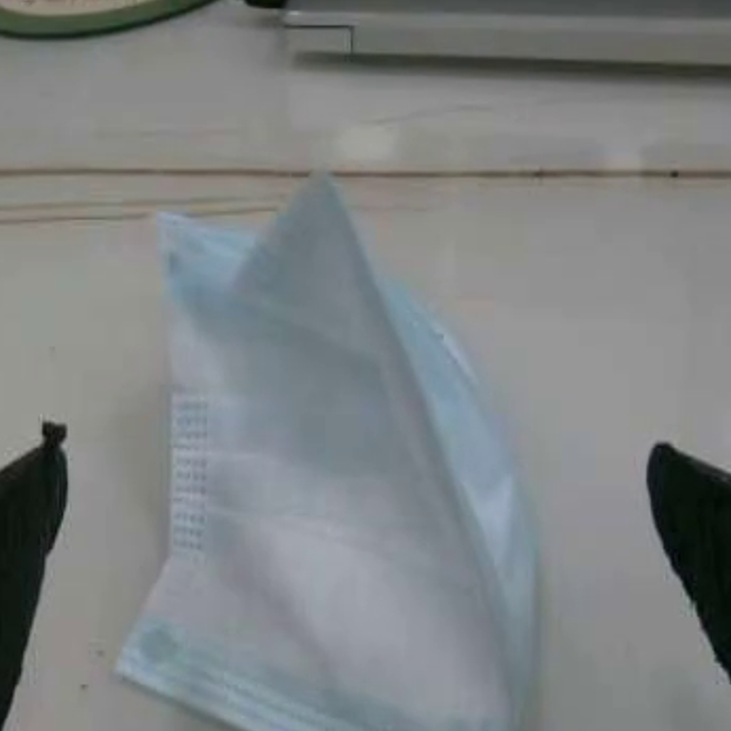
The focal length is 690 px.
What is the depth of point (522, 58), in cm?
29.3
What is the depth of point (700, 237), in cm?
22.4
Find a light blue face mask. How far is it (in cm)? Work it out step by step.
Position in the image: (345, 554)
Edges: (170, 468), (524, 500)
Apparent span = √((524 − 170)² + (500 − 468)²) = 355 px
Physical span ≈ 9.0 cm
Distance from the camera = focal length × physical span / apparent span = 690 × 9.0 / 355 = 17.5 cm
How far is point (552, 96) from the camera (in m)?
0.285
